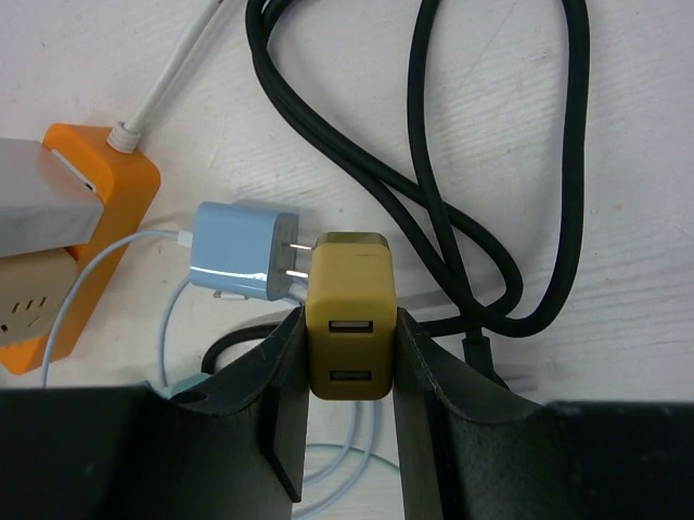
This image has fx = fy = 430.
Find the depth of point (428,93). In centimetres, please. Maybe 18.1 cm.
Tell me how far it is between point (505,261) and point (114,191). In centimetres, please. About 18.8 cm, straight-line.
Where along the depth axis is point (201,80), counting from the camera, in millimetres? I'd estimate 213 mm.
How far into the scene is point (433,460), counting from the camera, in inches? Depth: 2.8 in.
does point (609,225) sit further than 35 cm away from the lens no
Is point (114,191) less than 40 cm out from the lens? yes
